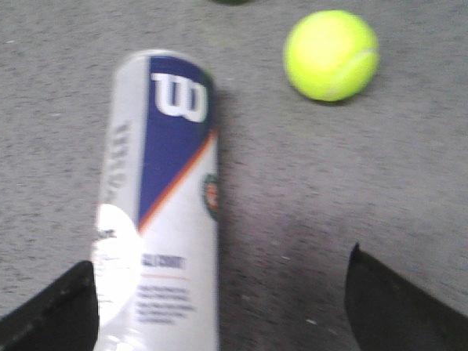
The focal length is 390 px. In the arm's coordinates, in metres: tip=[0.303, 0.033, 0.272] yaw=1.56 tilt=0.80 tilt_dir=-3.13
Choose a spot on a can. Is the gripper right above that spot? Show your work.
Can: at (163, 227)
Spot straight below the gripper: (231, 327)
Error right in the picture ≈ -0.036 m
Error up in the picture ≈ 0.047 m
Picture right, in the arm's axes = (cos(yaw), sin(yaw)) = (cos(1.56), sin(1.56)) = (0.011, 1.000)
Picture up, in the arm's axes = (-sin(yaw), cos(yaw)) = (-1.000, 0.011)
Move = error right × picture right + error up × picture up = -0.036 × (0.011, 1.000) + 0.047 × (-1.000, 0.011) = (-0.047, -0.035) m
New position = tip + move = (0.303, 0.033) + (-0.047, -0.035) = (0.256, -0.002) m
Distance to move = √((-0.047)² + (-0.035)²) = 0.059 m
Lined up (within 0.02 m)? 0.059 ≥ 0.02, so no
